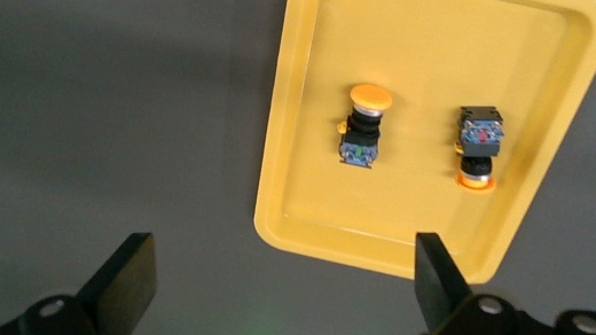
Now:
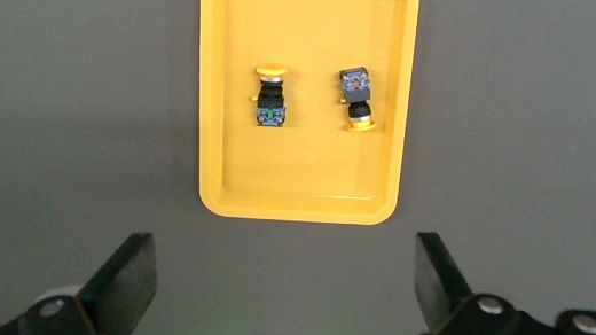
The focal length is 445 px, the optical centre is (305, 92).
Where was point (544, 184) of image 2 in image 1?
out of view
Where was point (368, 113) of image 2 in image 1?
[489, 170]
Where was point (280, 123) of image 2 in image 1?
[369, 163]
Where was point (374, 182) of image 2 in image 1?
[469, 239]
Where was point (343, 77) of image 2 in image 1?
[467, 121]
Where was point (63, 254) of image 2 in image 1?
[92, 244]
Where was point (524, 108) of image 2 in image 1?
out of view
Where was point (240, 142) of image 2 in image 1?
[311, 169]
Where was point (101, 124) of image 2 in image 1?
[141, 119]
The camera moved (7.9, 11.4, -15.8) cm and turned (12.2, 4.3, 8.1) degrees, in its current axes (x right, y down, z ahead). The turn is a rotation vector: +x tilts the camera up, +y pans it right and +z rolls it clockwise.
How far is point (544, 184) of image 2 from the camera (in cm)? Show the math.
Same point in image 1: out of view, so can't triangulate
Estimated depth: about 61.5 cm
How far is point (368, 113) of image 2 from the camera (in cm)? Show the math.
Same point in image 1: (489, 170)
Lens distortion: small
Without the rotation = (489, 170) rotated by (-12.2, -4.3, -8.1) degrees = (476, 243)
Shift in y = 243 - 113 = 130 px
Pixels from centre = 243 - 92 = 151 px
Depth = (focal length * move down - pixels from centre * move ahead) / shift = (445 * 11.4 - 151 * (-15.8)) / 130 = (5073 - (-2385.8)) / 130 = 7458.8 / 130 = 57.4 cm
